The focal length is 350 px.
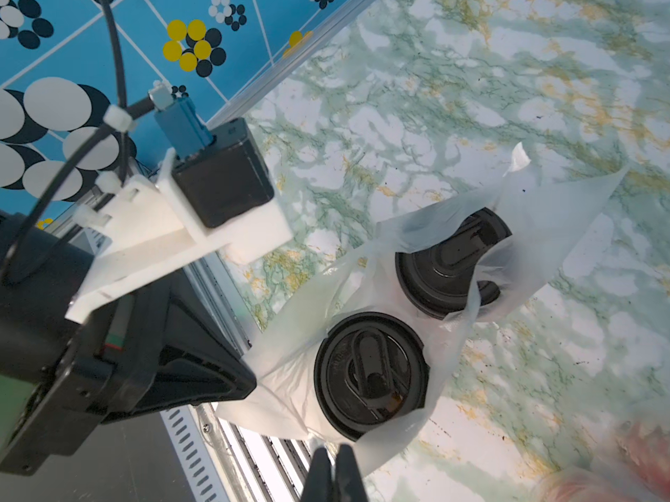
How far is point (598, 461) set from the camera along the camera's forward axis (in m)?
0.35

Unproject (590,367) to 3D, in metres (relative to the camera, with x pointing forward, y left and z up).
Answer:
(0.381, -0.269, -0.116)

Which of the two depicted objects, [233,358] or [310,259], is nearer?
[233,358]

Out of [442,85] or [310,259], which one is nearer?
[310,259]

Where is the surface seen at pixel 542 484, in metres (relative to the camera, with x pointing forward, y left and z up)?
(0.356, -0.208, -0.221)

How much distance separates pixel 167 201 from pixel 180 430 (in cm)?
41.1

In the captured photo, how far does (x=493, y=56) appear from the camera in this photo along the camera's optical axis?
515 millimetres

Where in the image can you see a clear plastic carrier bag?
(286, 395)

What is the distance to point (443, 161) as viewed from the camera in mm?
484

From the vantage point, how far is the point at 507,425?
37.8 centimetres

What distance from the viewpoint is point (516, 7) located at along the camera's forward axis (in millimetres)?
532

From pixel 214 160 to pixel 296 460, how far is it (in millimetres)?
384

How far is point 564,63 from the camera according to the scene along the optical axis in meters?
0.49

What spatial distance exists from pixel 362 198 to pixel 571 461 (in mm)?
359

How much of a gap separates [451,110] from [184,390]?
472 mm

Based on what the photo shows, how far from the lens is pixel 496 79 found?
504mm

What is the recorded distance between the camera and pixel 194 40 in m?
0.52

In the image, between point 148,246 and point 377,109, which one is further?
point 377,109
